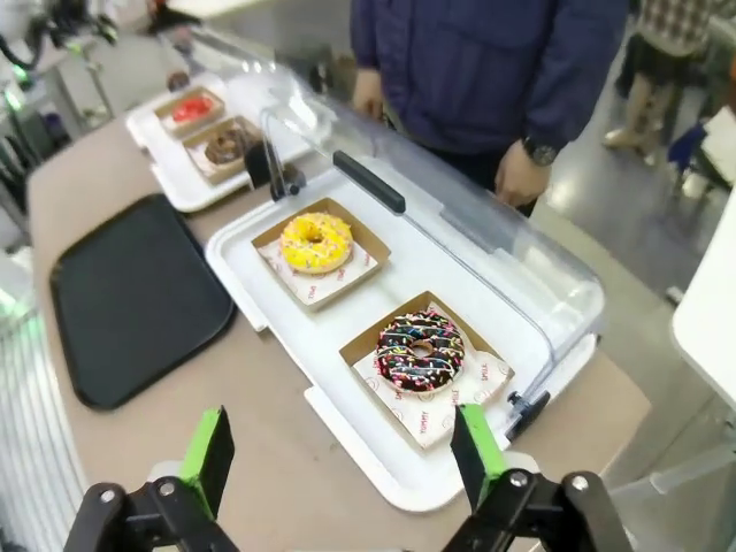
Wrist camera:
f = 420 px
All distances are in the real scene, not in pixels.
Say how far the point at (676, 265) is from the point at (515, 489). Reply in plain English.
Answer:
Roughly 199.4 cm.
How far is the point at (676, 265) from me, looking through this camera? Reply in plain English.
Answer:
About 152.7 cm from the camera.
Say the depth of the point at (572, 92). Reply in plain English.
Answer:
It's about 52.0 cm away.
From the camera's point of view, which is nearer: the point at (699, 142) or the point at (228, 309)? Reply in plain English.
Answer:
The point at (228, 309), I think.
Which lies at the greater depth: the point at (515, 489) or the point at (62, 175)? Reply in plain English.
Answer:
Looks like the point at (62, 175).
